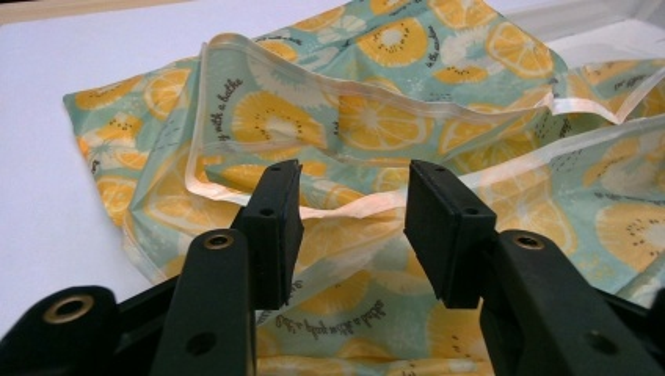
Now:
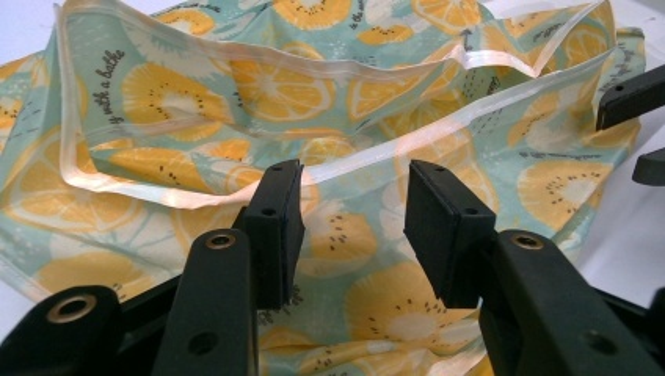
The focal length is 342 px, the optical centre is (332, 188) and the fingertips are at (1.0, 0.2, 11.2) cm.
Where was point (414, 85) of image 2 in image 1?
[498, 125]
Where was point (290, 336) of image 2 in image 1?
[370, 347]
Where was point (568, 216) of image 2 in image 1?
[651, 259]
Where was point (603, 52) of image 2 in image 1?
out of view
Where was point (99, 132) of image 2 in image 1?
[209, 147]
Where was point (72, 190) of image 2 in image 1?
[190, 197]
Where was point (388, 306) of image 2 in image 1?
[473, 326]
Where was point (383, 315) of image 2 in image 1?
[467, 335]
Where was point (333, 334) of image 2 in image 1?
[413, 349]
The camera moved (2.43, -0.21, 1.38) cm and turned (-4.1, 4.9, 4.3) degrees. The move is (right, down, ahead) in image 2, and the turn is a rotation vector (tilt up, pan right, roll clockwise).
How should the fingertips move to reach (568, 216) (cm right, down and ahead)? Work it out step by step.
In image 1: (651, 259)
Lens distortion: small
Corrected for the turn = (651, 259) rotated by (4.1, -4.9, -4.3) degrees = (601, 209)
Shift in x = 601 − 568 = 33 px
Pixels from centre = 601 − 332 = 269 px
Depth = (focal length × move right − pixels from centre × move ahead) / shift = (342 × 2.43 − 269 × 1.38) / 33 = (831.06 − 371.22) / 33 = 459.84 / 33 = 13.9 cm
Right of the camera = (x − centre x) × depth / focal length = (568 − 332) × 13.9 / 342 = 9.6 cm
Down from the camera = (y − centre y) × depth / focal length = (216 − 188) × 13.9 / 342 = 1.1 cm
From the fingertips = (right, down, depth) − fingertips = (9.6, 1.1, 13.9) − (1.0, 0.2, 11.2) = (8.6, 0.9, 2.7) cm
Between the fingers? no
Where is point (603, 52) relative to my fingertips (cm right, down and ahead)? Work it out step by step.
In image 1: out of view, so can't triangulate
Estimated depth ≈ 16.0 cm
Right of the camera = (x − centre x) × depth / focal length = (603 − 332) × 16.0 / 342 = 12.7 cm
Down from the camera = (y − centre y) × depth / focal length = (52 − 188) × 16.0 / 342 = -6.4 cm
From the fingertips = (right, down, depth) − fingertips = (12.7, -6.4, 16.0) − (1.0, 0.2, 11.2) = (11.7, -6.6, 4.8) cm
Between the fingers? no
